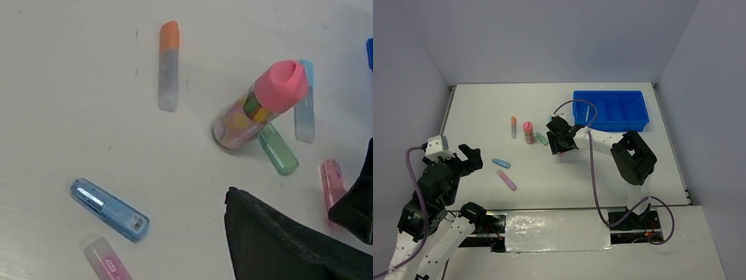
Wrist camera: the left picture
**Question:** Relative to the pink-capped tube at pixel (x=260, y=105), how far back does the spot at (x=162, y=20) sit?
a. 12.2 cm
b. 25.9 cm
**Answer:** a

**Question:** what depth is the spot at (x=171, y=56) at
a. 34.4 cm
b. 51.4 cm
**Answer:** b

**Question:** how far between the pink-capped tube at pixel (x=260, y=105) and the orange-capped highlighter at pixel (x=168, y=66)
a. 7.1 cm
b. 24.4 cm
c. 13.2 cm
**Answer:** c

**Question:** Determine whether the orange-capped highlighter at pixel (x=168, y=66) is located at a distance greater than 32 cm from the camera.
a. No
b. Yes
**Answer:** b

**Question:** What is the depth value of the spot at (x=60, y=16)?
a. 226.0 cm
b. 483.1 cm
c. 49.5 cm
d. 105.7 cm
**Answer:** c

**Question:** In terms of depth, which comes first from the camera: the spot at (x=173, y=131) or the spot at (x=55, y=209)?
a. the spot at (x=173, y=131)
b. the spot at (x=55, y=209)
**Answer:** b

